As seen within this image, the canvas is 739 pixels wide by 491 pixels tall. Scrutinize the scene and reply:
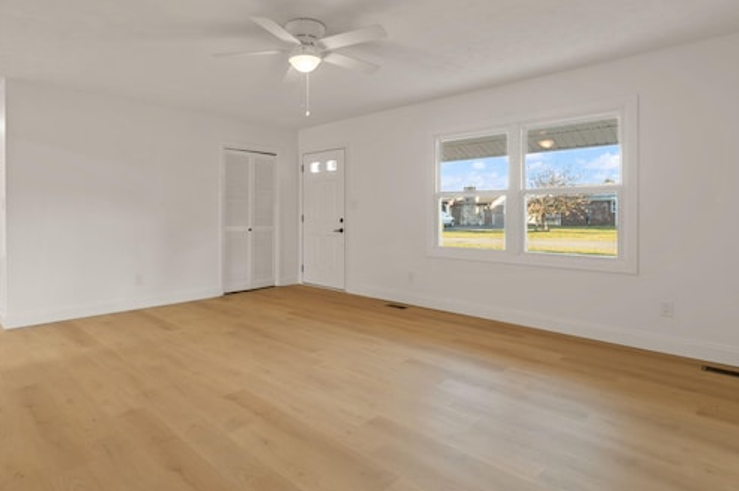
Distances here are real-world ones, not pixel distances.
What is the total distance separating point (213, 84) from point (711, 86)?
452cm

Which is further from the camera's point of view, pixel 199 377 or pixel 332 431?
pixel 199 377

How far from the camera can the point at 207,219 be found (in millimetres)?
5636

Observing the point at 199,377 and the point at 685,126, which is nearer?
the point at 199,377

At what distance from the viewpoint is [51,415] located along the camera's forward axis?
239 cm

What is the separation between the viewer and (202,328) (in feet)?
13.9

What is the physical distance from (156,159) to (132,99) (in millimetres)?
760

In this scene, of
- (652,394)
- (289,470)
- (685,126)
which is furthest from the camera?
(685,126)

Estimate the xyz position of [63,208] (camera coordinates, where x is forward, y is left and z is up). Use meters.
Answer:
(4.32, 3.41, 0.41)

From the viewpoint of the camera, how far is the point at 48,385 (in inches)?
109

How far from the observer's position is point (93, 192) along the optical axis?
4.52m

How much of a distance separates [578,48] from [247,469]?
3931mm

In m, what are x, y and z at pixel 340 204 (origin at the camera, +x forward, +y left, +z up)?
(6.32, 0.47, 0.65)

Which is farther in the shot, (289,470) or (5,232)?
(5,232)

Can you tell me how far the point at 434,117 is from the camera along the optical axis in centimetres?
518

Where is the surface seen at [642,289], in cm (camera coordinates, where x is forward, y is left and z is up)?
(392, -240, -38)

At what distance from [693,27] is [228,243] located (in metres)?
5.58

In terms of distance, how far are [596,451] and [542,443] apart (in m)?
0.25

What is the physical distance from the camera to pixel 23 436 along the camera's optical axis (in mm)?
2153

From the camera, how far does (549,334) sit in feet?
14.1

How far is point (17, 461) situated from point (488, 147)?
188 inches

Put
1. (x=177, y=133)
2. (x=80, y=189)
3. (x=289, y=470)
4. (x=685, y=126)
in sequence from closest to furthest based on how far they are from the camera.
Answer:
(x=289, y=470) → (x=685, y=126) → (x=80, y=189) → (x=177, y=133)

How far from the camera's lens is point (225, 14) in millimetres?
2710
